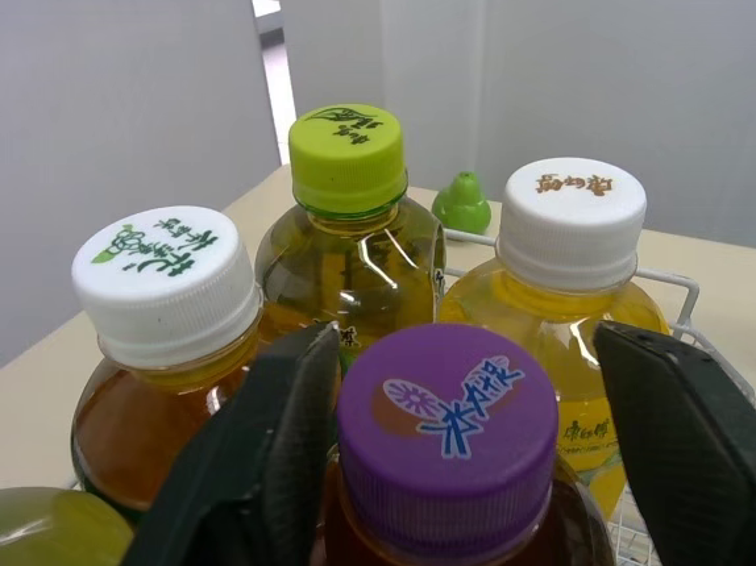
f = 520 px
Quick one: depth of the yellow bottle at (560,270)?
0.110 metres, roughly.

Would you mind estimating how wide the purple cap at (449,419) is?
About 0.028 metres, judging by the image.

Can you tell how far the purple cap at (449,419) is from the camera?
Maybe 0.067 metres.

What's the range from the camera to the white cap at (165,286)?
0.092 metres from the camera.

